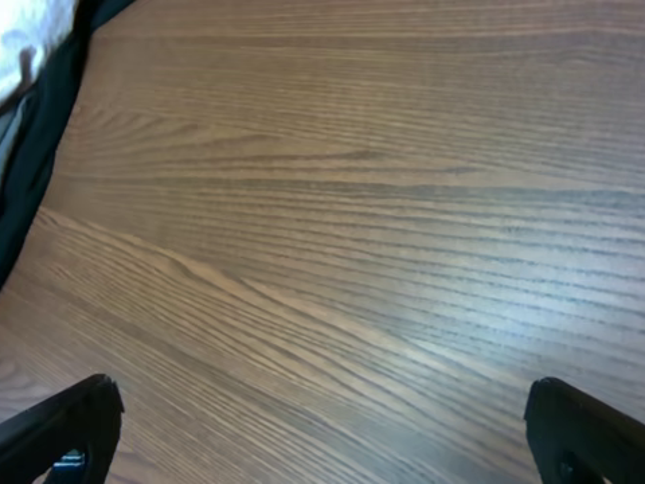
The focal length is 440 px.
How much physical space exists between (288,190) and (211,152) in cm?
9.4

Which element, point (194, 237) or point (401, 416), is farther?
point (194, 237)

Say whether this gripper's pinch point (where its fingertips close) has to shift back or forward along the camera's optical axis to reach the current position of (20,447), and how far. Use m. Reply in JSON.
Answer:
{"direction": "back", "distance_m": 0.030}

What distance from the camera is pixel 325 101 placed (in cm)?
35.2

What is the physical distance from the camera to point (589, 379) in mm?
237

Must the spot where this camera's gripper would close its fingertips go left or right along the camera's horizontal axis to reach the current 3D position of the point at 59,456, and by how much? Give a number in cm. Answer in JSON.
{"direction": "left", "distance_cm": 4.5}

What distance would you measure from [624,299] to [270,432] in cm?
23.9

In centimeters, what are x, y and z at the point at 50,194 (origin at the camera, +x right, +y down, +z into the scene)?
(-30.3, -5.3, 48.3)

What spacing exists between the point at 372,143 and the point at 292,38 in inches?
5.37

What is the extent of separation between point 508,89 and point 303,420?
0.266 m

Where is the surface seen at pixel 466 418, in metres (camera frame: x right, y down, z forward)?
(0.086, 0.105, 0.259)

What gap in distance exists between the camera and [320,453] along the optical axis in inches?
11.48

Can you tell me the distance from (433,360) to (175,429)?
212 mm

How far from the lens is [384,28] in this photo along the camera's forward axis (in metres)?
0.344

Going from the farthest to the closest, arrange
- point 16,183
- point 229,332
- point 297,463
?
point 16,183 > point 229,332 > point 297,463

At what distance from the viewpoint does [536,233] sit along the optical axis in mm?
265

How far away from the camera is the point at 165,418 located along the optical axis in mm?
351

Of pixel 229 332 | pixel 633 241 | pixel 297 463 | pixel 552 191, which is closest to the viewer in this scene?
pixel 633 241

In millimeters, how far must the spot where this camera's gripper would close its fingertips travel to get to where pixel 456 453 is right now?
202

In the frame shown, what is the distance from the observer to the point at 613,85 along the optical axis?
26.5 centimetres

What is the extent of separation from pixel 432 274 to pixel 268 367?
13.7cm

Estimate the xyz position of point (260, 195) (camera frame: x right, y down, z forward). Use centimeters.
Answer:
(-5.1, -3.8, 36.0)

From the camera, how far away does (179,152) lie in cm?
41.1

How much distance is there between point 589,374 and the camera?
238mm

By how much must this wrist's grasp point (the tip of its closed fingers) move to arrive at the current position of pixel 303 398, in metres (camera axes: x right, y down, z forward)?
(-0.013, 0.075, 0.211)

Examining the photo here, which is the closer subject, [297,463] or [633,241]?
[633,241]

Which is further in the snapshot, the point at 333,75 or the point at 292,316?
the point at 333,75
